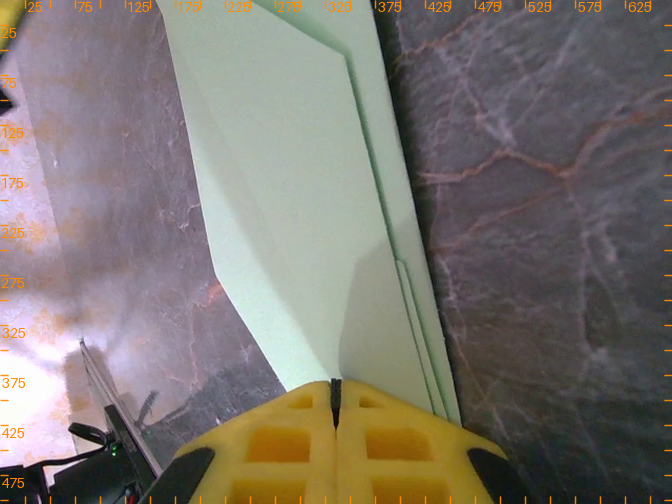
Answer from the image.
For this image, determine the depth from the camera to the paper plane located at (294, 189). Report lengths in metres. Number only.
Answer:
0.094
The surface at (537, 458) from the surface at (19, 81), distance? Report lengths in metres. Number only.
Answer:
0.690
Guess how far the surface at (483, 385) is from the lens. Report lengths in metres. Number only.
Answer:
0.066
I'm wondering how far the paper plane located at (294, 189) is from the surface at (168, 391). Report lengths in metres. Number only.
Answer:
0.198
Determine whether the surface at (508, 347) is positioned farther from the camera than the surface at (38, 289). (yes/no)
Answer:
No.
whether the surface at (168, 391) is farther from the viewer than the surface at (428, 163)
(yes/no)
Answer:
Yes.
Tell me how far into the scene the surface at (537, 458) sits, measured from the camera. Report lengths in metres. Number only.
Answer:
0.062
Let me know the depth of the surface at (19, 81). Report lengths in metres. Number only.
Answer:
0.527
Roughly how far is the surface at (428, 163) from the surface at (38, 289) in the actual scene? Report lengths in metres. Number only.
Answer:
0.703
